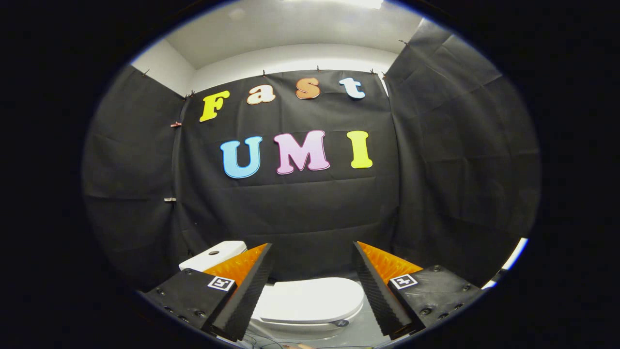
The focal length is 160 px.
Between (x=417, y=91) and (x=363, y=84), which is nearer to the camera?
(x=417, y=91)

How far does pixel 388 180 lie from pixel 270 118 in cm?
99.0

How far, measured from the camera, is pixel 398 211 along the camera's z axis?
3.281 ft

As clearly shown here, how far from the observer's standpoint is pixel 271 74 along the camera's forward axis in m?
1.144

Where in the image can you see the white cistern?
(213,254)

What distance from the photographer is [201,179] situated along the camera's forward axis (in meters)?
0.940

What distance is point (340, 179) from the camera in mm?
997

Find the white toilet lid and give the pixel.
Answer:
[310,299]

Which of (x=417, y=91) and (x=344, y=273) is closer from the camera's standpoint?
(x=417, y=91)

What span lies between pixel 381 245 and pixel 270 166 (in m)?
1.011

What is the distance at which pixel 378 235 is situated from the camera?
0.996 meters

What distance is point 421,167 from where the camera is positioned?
0.833 meters

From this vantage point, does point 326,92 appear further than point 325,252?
Yes

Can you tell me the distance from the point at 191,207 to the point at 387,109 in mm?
1762

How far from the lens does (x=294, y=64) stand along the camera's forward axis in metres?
1.210

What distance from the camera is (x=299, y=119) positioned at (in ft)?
3.489

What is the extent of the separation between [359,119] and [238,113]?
37.97 inches

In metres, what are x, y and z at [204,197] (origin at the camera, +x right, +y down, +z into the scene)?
(-0.777, 0.133, 0.927)

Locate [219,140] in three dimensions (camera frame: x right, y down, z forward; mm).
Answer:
(-728, -353, 1024)
